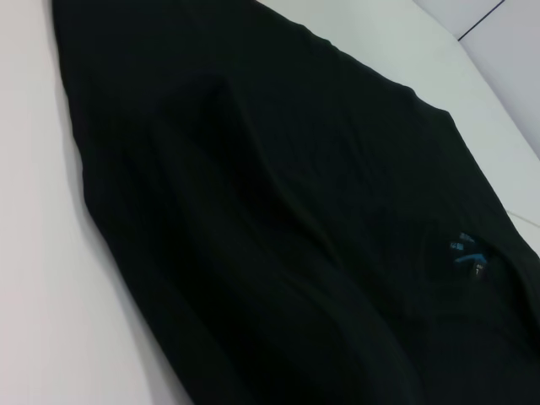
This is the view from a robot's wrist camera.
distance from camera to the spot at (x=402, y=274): 34cm
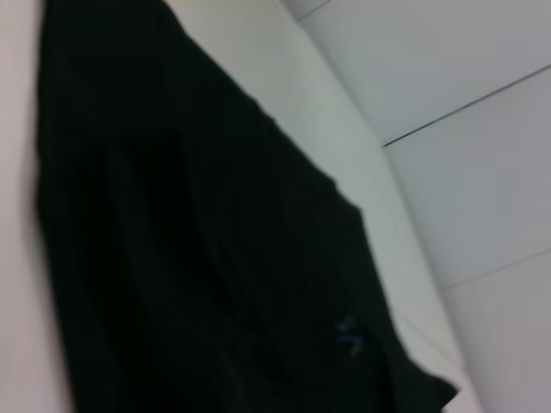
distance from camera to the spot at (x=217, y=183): 39cm
